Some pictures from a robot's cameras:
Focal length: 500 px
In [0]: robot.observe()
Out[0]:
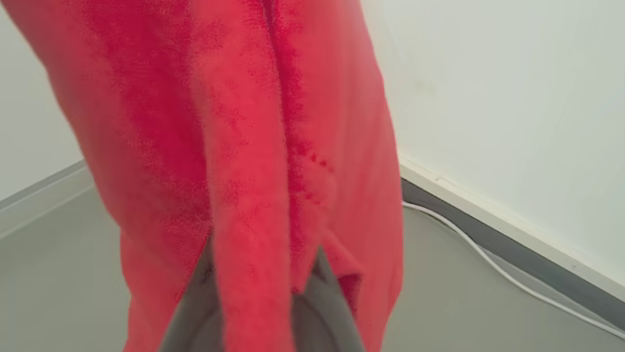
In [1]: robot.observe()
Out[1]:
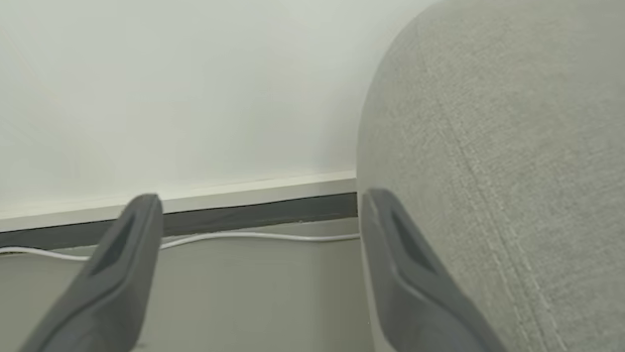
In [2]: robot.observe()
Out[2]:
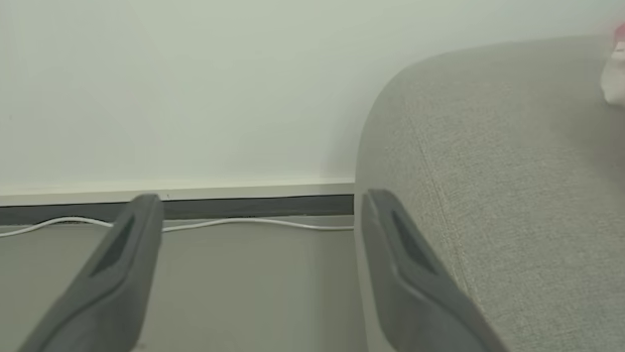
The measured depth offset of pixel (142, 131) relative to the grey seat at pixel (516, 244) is 44.9 centimetres.
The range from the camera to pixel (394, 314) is 9.0 centimetres.
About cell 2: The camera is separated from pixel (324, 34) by 65.6 centimetres.
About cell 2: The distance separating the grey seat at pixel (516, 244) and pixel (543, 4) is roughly 46.2 centimetres.
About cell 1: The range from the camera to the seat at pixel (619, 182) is 16.5 centimetres.
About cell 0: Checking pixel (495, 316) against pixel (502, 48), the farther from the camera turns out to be pixel (495, 316).
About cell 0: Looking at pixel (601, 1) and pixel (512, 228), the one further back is pixel (512, 228).
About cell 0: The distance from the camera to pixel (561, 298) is 70.8 centimetres.
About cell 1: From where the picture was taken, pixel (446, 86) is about 25.0 centimetres away.
